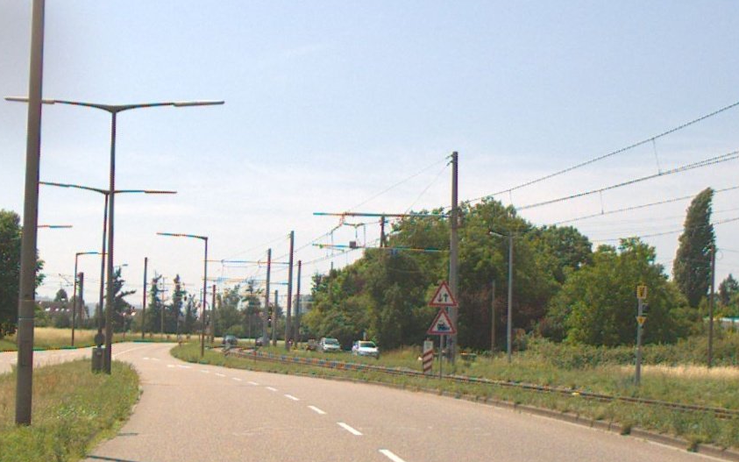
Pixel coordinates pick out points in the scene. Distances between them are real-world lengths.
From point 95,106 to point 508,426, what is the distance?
27812 millimetres

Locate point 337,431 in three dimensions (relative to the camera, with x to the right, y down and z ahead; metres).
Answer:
(-0.50, 2.92, 21.51)

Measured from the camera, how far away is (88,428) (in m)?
20.0

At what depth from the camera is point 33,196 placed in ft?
62.9

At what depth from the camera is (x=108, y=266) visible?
47.0 metres

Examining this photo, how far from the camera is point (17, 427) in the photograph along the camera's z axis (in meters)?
18.1

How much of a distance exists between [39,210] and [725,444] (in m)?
9.45

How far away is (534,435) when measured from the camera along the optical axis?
20.9 metres

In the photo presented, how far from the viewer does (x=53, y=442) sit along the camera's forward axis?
1656 cm

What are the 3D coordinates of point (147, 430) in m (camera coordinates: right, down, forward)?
(-3.51, 2.99, 22.09)

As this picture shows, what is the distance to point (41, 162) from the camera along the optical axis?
19.4m

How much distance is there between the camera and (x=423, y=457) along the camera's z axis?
17.2m

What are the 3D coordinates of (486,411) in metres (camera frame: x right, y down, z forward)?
(2.25, 3.31, 27.32)

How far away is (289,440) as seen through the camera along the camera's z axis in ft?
64.7

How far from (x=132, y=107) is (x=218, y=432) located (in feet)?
90.2
